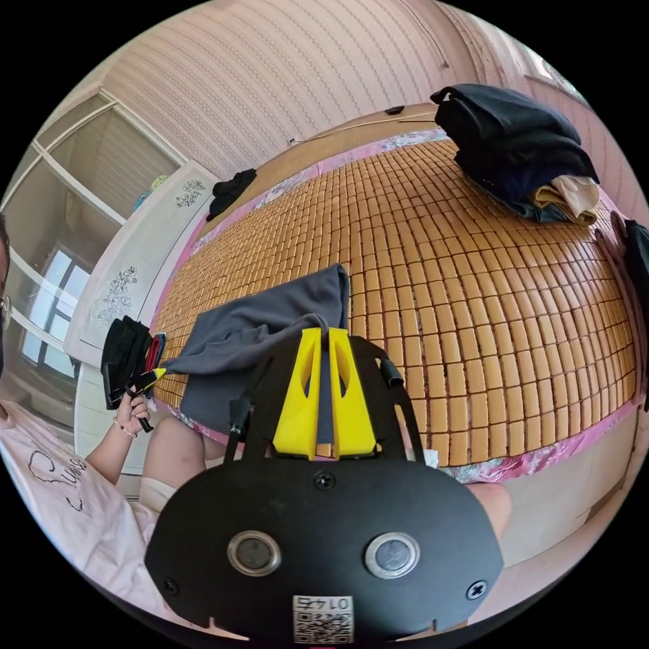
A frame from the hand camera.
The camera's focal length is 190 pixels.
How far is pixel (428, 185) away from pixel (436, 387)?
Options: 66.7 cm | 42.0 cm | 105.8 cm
42.0 cm
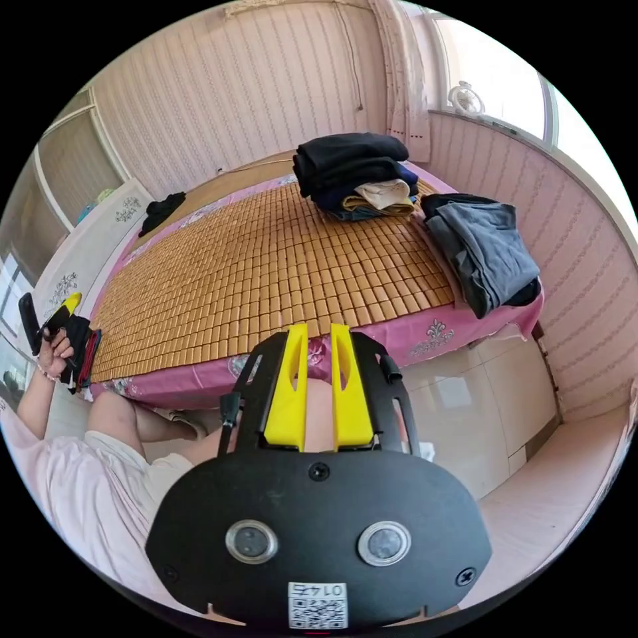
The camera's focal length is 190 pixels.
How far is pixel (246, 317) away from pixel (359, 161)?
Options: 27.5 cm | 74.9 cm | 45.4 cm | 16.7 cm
45.4 cm
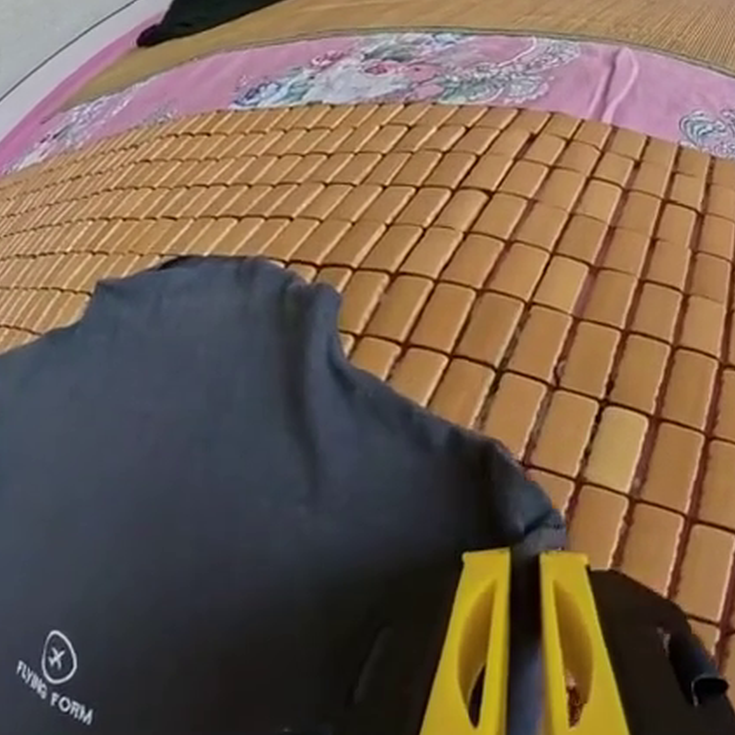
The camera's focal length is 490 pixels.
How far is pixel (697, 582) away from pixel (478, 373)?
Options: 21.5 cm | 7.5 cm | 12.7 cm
12.7 cm
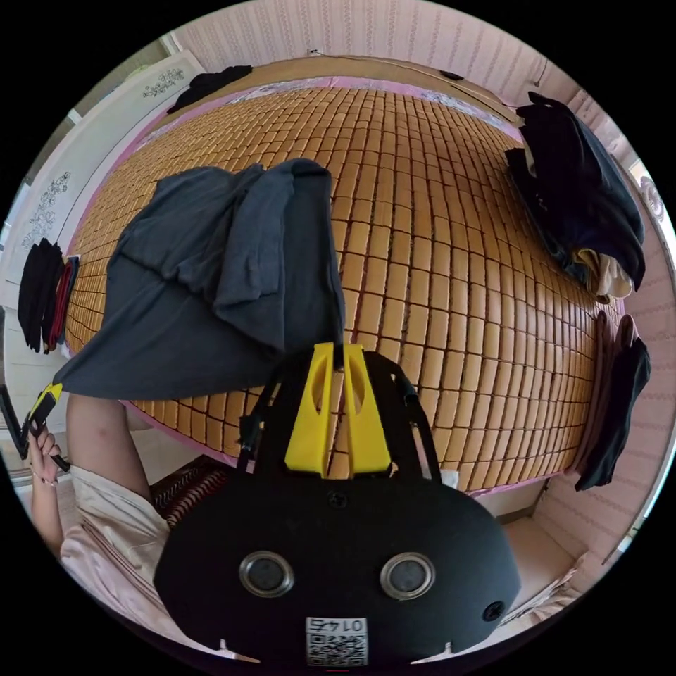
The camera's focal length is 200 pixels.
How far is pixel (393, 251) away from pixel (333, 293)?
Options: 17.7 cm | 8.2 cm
8.2 cm
